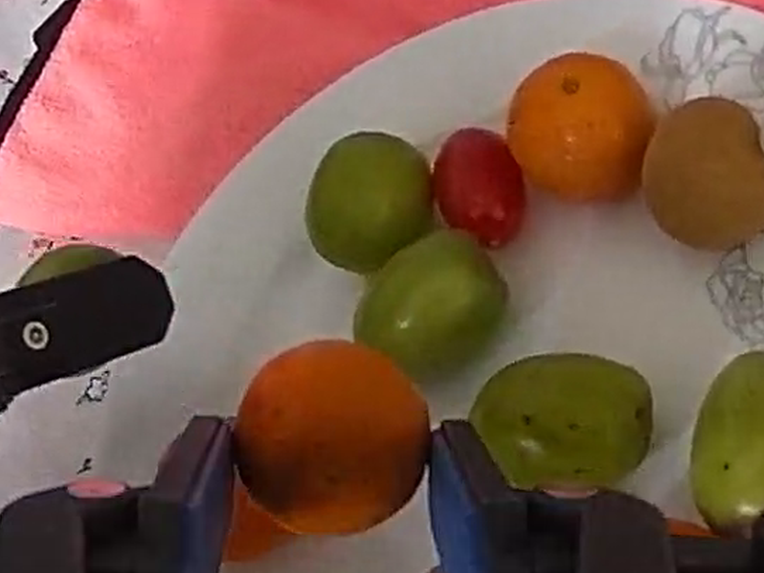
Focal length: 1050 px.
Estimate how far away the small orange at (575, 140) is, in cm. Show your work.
True size ≈ 3.2 cm
Endpoints: (559, 196), (600, 55)
Apparent size = √((600 − 559)² + (196 − 55)²) = 147 px
Depth = focal length × true size / apparent size = 1050 × 3.2 / 147 = 22.9 cm
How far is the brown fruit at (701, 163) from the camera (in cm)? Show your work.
True size ≈ 3.0 cm
Endpoints: (678, 107), (735, 247)
Apparent size = √((735 − 678)² + (247 − 107)²) = 151 px
Depth = focal length × true size / apparent size = 1050 × 3.0 / 151 = 20.9 cm
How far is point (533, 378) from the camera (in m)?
0.190
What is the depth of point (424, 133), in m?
0.264
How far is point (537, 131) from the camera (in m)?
0.223
